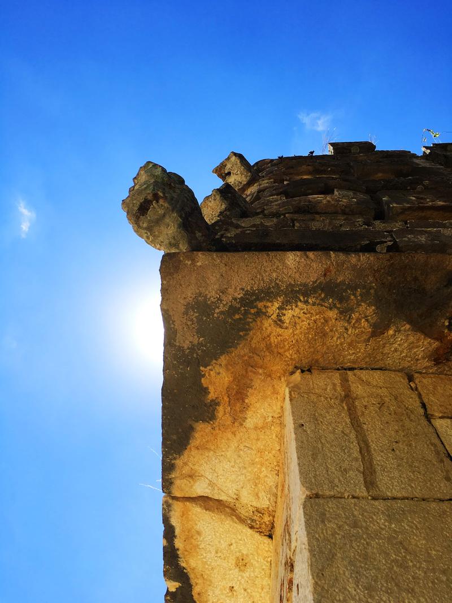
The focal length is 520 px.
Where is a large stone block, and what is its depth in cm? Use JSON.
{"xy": [225, 205], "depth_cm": 236.8}
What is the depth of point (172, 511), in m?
2.391
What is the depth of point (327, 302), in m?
1.979
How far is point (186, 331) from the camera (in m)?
2.077
